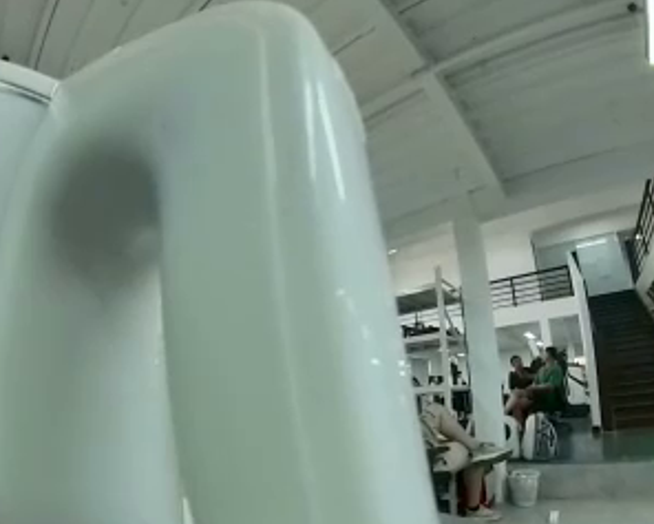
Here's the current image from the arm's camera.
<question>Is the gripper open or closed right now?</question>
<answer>I can't tell, because no gripper fingers can be clearly made out in the picture.</answer>
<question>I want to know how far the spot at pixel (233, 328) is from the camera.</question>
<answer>About 6 cm.</answer>
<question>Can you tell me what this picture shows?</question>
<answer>A large, glossy, pale greenish-white curved object fills the left side up close, while behind it is a big indoor space with a white ceiling, shelves, a staircase and some seated people.</answer>
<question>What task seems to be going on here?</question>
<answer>Unclear; the camera is just very close to a shiny pale object.</answer>
